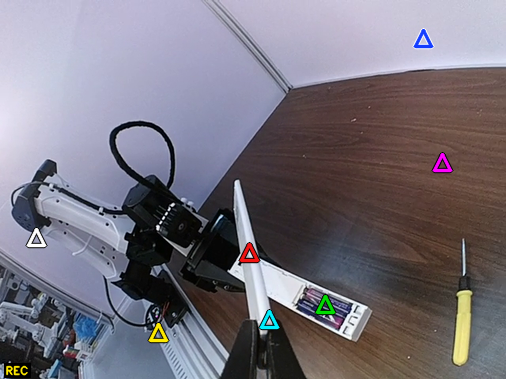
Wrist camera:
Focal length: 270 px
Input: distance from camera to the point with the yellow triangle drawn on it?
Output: 535 mm.
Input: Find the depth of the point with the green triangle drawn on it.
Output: 201 mm.
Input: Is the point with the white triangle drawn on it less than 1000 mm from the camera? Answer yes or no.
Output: Yes.
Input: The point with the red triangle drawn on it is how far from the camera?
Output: 119 mm.
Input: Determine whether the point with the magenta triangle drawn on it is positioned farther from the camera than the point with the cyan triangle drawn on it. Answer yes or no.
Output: Yes.
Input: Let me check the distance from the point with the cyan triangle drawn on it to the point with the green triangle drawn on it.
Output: 136 mm.
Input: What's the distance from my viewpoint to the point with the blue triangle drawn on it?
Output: 460 mm.
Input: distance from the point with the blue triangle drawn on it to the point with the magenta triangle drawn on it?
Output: 330 mm.
